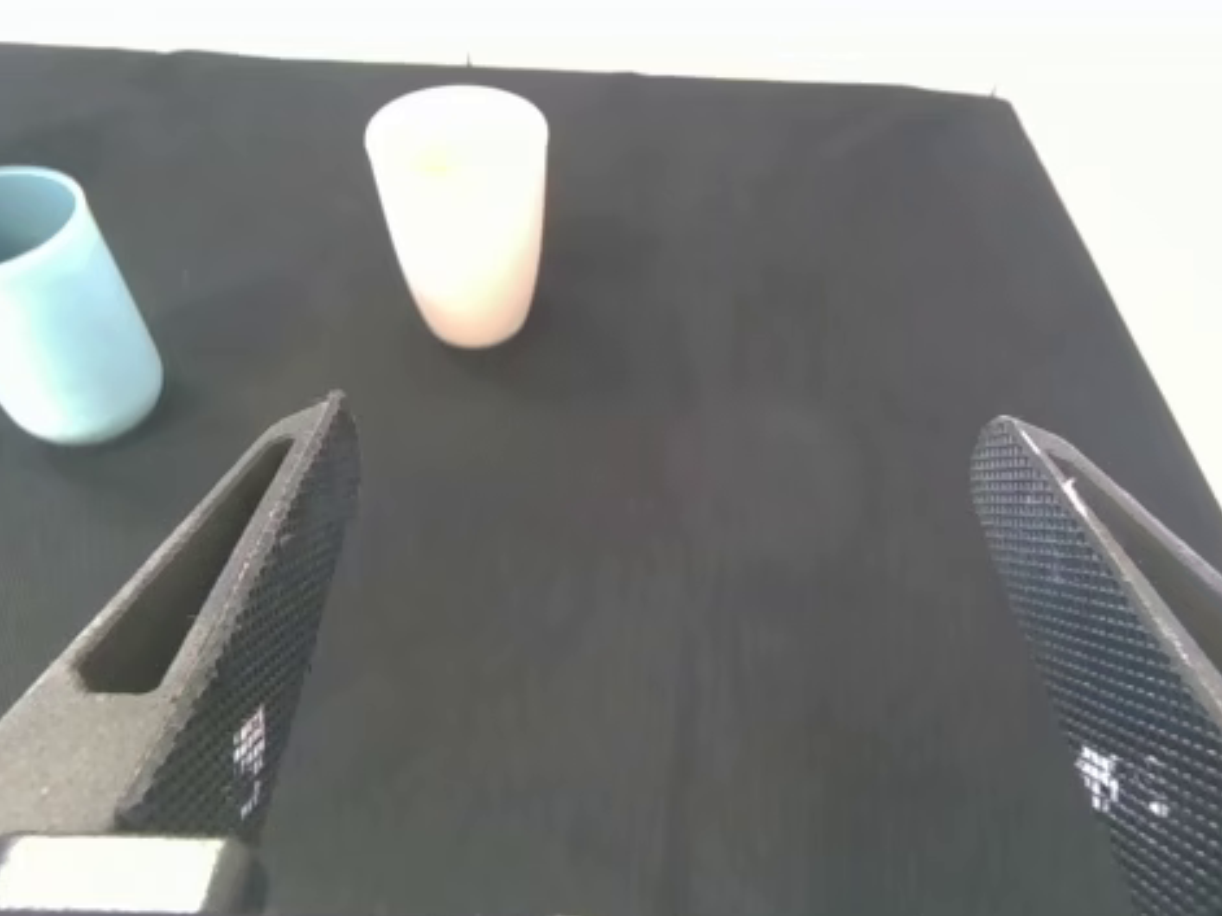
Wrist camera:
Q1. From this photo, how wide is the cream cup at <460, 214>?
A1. 7.1 centimetres

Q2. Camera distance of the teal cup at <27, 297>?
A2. 31.6 centimetres

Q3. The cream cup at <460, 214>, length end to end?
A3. 12.0 centimetres

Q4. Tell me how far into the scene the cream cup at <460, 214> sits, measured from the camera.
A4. 35.5 centimetres

